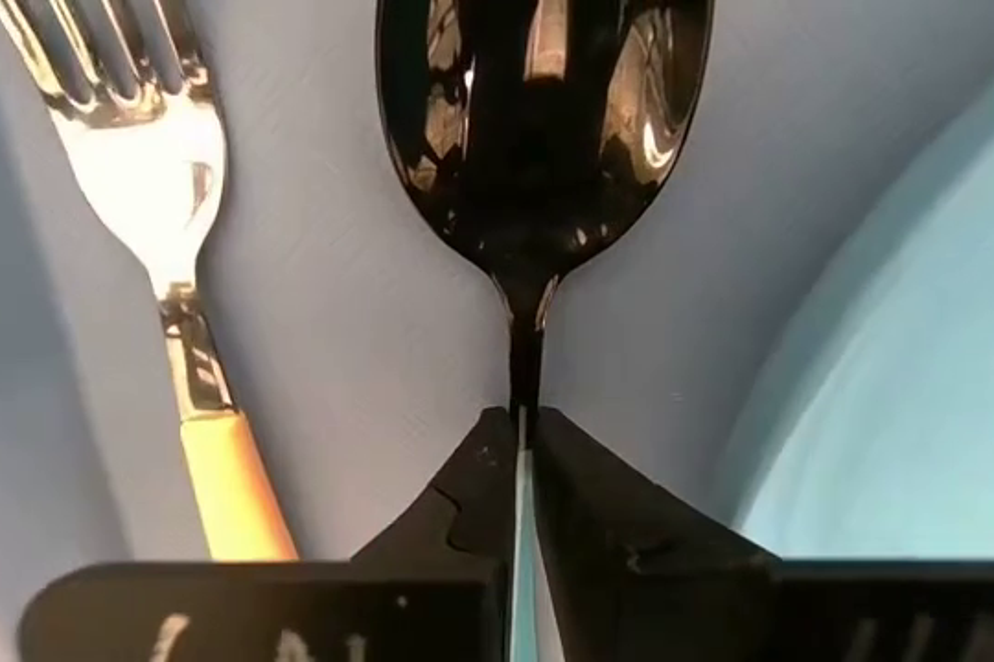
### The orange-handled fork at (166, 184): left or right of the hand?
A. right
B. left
B

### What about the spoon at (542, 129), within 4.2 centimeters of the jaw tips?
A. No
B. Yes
A

